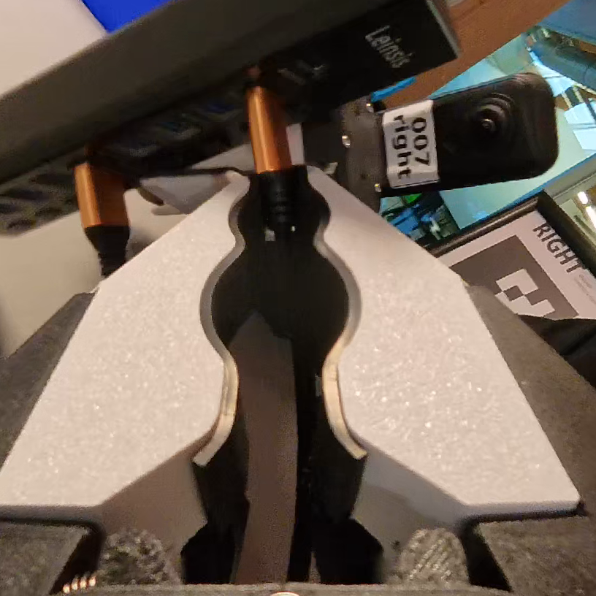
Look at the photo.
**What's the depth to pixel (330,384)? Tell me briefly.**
Estimated at 8.1 cm.

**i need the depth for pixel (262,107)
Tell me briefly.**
Estimated at 12.9 cm.

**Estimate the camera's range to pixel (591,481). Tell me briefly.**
About 7.0 cm from the camera.

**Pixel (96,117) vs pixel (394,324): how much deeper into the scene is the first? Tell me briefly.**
Something like 4.2 cm.

